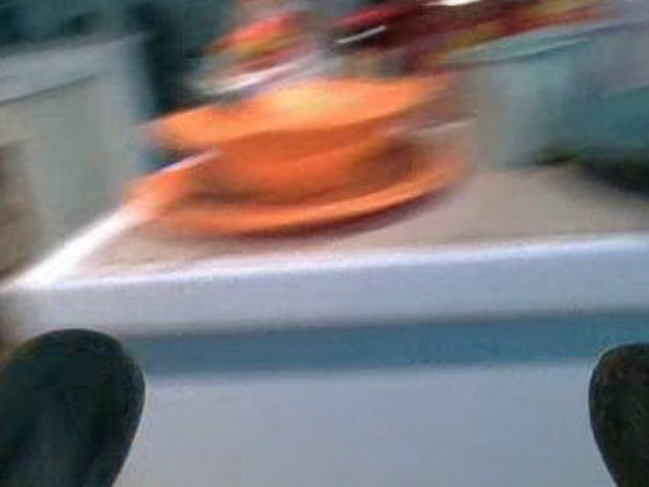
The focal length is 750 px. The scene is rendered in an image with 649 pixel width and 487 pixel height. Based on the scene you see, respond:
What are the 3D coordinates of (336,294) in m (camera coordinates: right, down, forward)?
(0.006, 0.026, 0.376)

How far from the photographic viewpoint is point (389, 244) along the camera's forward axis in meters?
0.38

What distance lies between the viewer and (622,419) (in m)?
0.10

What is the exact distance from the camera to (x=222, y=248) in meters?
0.42

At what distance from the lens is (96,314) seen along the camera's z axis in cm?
41.5

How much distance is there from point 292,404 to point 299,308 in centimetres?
5.8

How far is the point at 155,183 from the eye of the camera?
1.793 feet

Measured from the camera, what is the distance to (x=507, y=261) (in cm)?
35.7

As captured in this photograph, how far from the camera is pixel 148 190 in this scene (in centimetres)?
54.6

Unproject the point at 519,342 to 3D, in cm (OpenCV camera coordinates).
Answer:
(9.6, 4.9, 37.0)

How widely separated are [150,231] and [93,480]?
405 millimetres

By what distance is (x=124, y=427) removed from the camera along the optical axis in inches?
3.76

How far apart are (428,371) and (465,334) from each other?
0.03 meters

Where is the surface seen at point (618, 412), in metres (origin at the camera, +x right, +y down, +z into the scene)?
(0.038, 0.022, 0.098)

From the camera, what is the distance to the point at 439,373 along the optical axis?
1.254 ft
